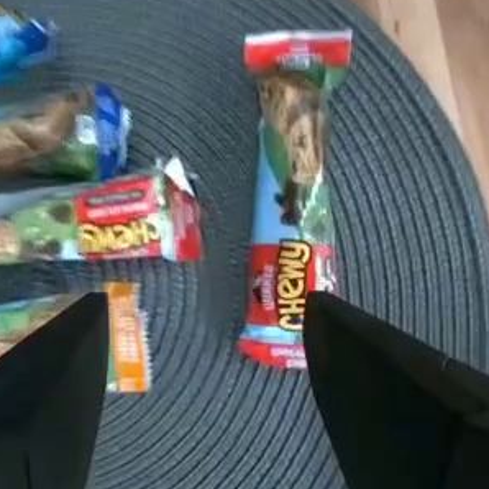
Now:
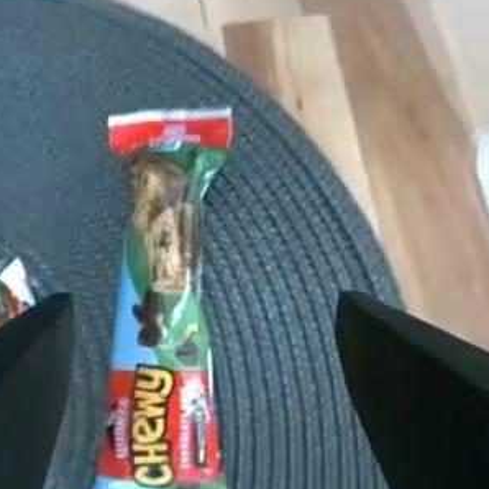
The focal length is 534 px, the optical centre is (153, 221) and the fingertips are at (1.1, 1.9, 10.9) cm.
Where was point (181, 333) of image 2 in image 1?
[315, 216]
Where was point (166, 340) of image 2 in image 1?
[304, 220]
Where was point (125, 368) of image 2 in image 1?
[269, 242]
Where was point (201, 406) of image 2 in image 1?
[331, 270]
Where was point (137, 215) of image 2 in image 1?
[275, 120]
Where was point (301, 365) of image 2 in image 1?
[397, 244]
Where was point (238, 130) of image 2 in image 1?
[350, 49]
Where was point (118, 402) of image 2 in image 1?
[264, 269]
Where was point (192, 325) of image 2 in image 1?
[323, 210]
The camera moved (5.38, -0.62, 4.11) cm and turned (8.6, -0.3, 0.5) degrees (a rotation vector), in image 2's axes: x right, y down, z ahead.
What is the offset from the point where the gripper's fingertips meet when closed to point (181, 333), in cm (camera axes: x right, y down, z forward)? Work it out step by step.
In image 1: (315, 216)
Lens distortion: small
Corrected for the turn = (315, 216) rotated by (-8.6, 0.3, -0.5) degrees = (320, 295)
Disparity in x = 320 - 181 = 139 px
Pixels from centre = 320 - 153 = 167 px
Depth = (focal length × move right - pixels from centre × move ahead) / disparity = (534 × 5.38 - 167 × 4.11) / 139 = (2872.92 - 686.37) / 139 = 2186.55 / 139 = 15.7 cm
Right of the camera = (x - centre x) × depth / focal length = (181 - 153) × 15.7 / 534 = 0.8 cm
Down from the camera = (y - centre y) × depth / focal length = (333 - 221) × 15.7 / 534 = 3.3 cm
From the fingertips = (right, down, depth) - fingertips = (0.8, 3.3, 15.7) - (1.1, 1.9, 10.9) = (-0.3, 1.4, 4.8) cm
Between the fingers? no
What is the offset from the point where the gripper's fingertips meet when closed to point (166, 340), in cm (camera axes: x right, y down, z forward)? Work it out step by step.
In image 1: (304, 220)
Lens distortion: small
Corrected for the turn = (304, 220) rotated by (-8.6, 0.3, -0.5) degrees = (309, 299)
Disparity in x = 309 - 166 = 143 px
Pixels from centre = 309 - 153 = 156 px
Depth = (focal length × move right - pixels from centre × move ahead) / disparity = (534 × 5.38 - 156 × 4.11) / 143 = (2872.92 - 641.16) / 143 = 2231.76 / 143 = 15.6 cm
Right of the camera = (x - centre x) × depth / focal length = (166 - 153) × 15.6 / 534 = 0.4 cm
Down from the camera = (y - centre y) × depth / focal length = (340 - 221) × 15.6 / 534 = 3.5 cm
From the fingertips = (right, down, depth) - fingertips = (0.4, 3.5, 15.6) - (1.1, 1.9, 10.9) = (-0.7, 1.6, 4.7) cm
Between the fingers? no
